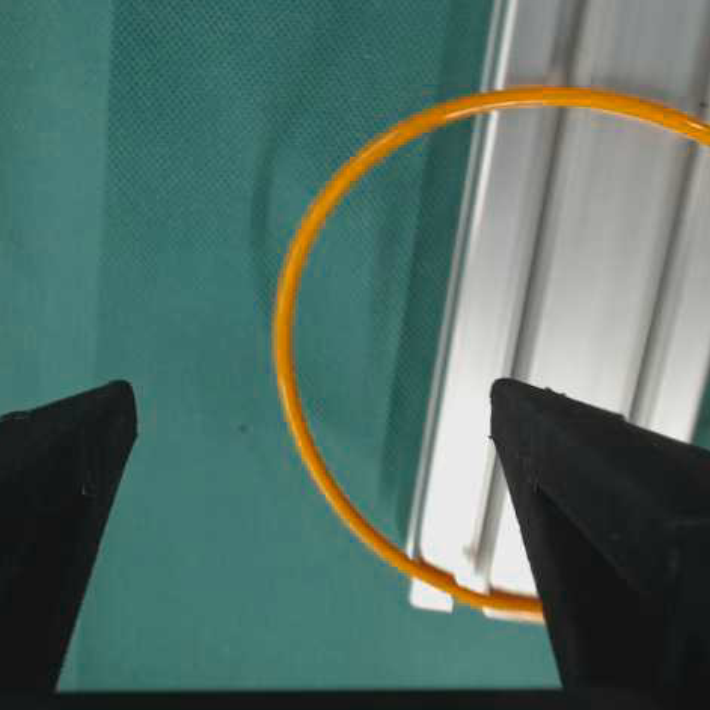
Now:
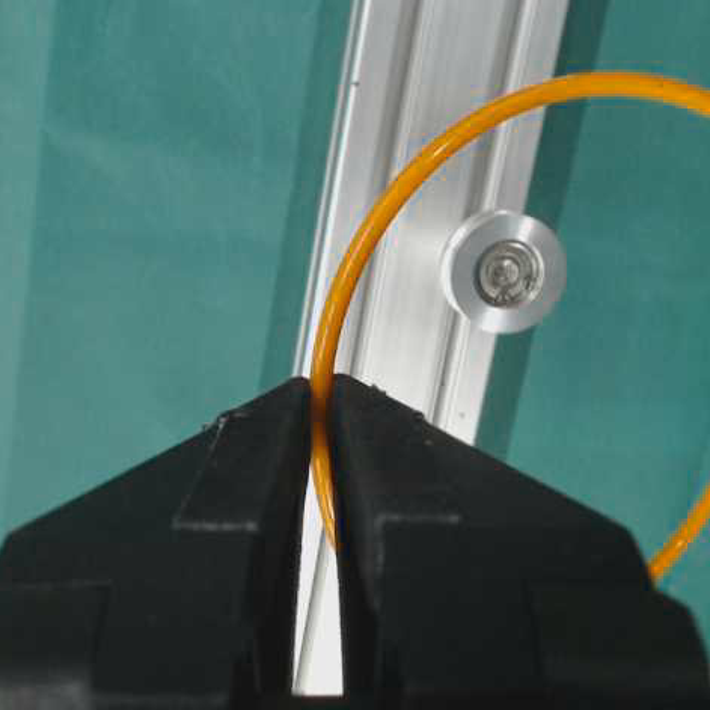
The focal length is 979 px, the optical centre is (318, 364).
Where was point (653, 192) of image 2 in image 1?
out of view
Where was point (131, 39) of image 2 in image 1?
out of view
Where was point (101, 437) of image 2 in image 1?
[224, 211]
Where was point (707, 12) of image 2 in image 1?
out of view
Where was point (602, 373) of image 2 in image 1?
out of view
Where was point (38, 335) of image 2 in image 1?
[140, 66]
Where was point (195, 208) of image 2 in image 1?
out of view
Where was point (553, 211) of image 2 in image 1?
out of view
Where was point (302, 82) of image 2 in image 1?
out of view
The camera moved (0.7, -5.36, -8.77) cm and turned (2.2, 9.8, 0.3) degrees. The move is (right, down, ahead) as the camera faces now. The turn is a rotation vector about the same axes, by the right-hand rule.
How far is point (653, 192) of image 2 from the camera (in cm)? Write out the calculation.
In image 1: out of view, so can't triangulate
Depth by eye: about 32.6 cm
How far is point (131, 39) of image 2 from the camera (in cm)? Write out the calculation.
In image 1: out of view, so can't triangulate
Depth by eye: about 29.5 cm
